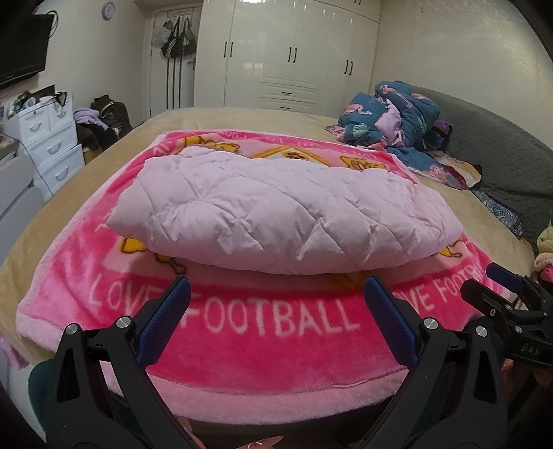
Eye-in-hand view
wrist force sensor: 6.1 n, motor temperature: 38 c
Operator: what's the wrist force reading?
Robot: 6.1 n
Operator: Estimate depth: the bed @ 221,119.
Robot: approx. 1164 mm
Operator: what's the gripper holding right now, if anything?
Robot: nothing, it looks empty
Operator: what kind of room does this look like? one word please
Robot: bedroom
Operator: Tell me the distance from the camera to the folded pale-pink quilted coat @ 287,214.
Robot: approx. 250 mm
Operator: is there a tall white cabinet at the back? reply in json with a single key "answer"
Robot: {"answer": "yes"}
